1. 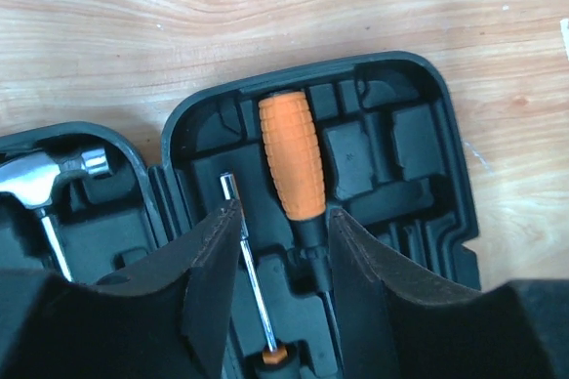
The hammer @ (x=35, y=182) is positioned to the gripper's left.
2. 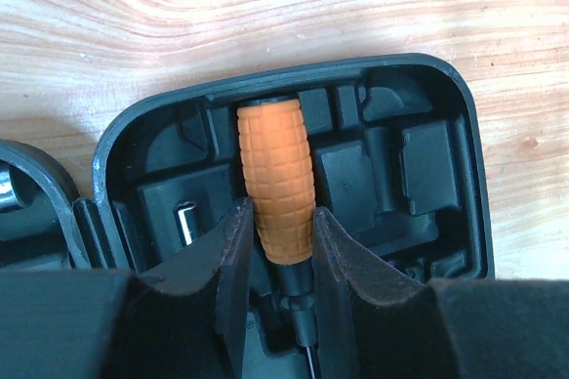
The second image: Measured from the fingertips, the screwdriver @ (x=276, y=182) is 19 millimeters away.
